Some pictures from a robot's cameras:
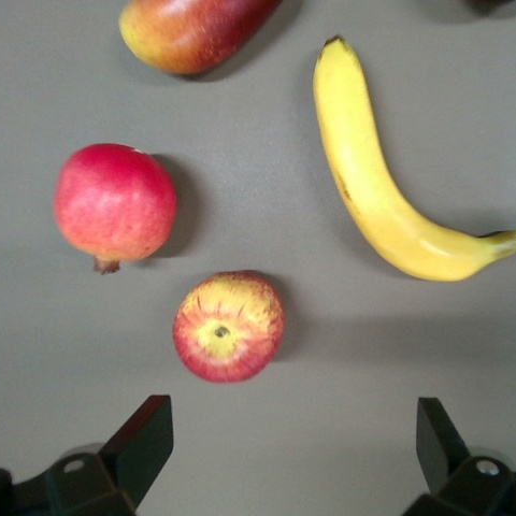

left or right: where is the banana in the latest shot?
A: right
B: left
A

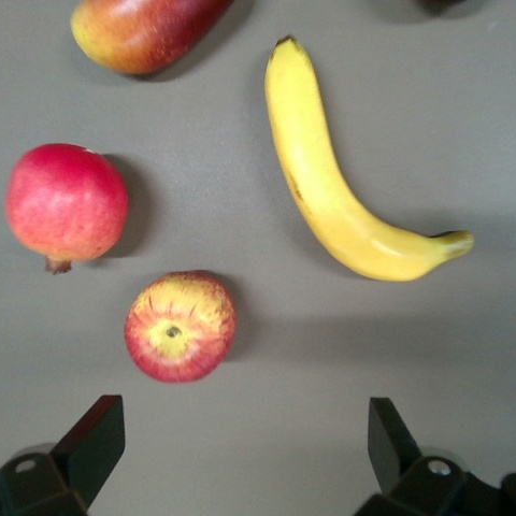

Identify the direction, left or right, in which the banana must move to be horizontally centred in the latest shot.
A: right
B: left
B

